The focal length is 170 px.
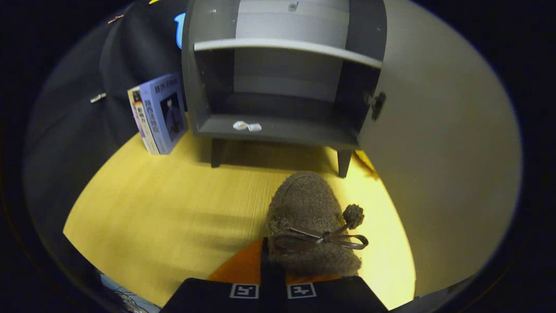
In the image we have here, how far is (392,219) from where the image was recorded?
0.299m

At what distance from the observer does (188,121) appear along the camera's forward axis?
0.584 meters

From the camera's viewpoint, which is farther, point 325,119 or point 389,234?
point 325,119

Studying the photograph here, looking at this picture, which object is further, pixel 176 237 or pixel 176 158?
pixel 176 158

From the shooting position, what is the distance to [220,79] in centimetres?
37.6

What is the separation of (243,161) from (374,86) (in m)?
0.354

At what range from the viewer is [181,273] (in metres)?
0.181

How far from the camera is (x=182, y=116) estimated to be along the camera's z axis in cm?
49.1

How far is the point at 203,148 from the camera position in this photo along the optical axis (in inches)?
18.20

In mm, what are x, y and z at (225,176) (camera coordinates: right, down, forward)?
(-120, 51, 377)

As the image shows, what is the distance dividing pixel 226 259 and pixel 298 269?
7.98 inches

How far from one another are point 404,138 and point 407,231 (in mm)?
140

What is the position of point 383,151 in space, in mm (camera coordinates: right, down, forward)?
(166, -12, 235)

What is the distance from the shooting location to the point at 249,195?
337 mm

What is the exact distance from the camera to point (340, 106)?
472mm

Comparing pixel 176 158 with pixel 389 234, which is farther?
pixel 176 158

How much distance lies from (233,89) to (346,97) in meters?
0.350

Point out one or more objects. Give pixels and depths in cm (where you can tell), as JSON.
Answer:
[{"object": "bottom board", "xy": [297, 128], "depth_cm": 34.3}, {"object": "small white scrap", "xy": [255, 127], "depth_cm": 32.9}, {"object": "grey shoe cabinet", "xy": [281, 78], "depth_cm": 50.0}, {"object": "brown fuzzy shoe", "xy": [311, 211]}]
